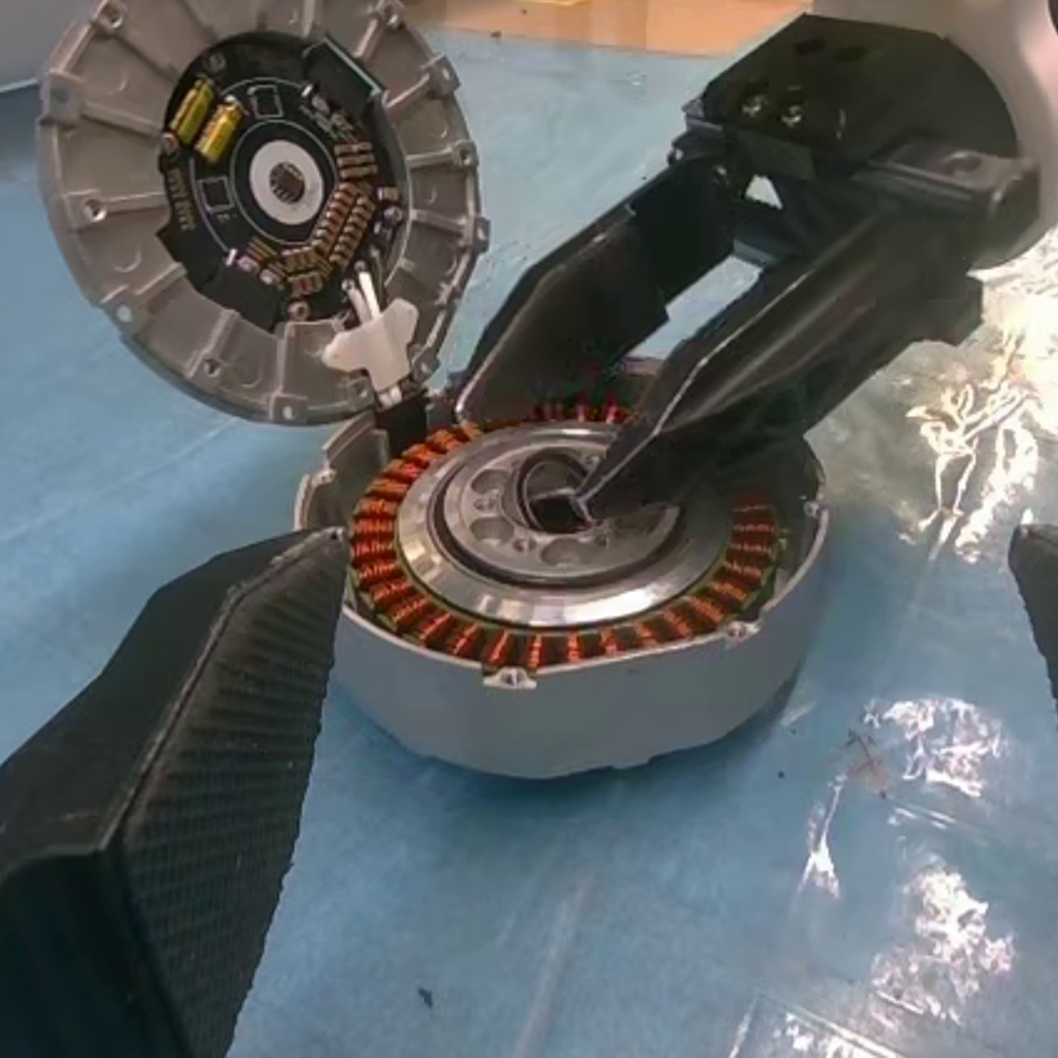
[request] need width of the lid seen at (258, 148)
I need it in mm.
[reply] 84 mm.
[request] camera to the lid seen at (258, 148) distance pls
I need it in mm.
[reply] 181 mm.
